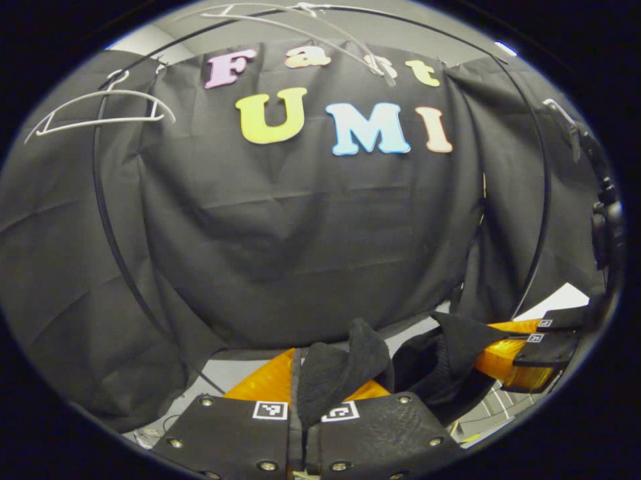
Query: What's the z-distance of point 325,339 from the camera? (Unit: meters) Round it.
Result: 1.00 m
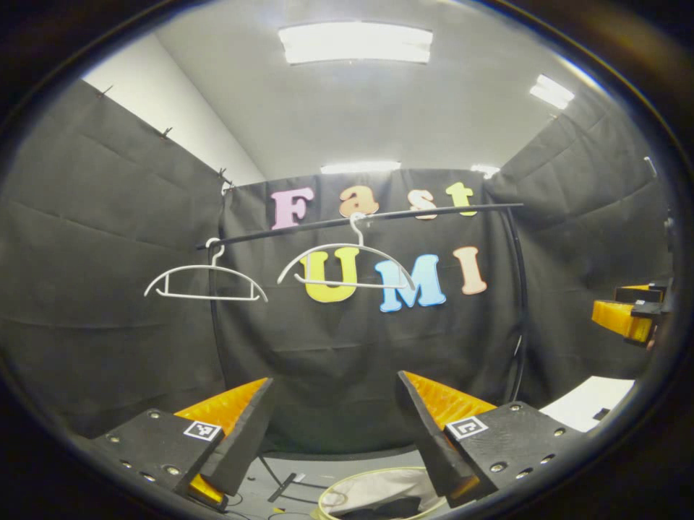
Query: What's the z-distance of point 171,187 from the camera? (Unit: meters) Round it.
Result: 0.94 m
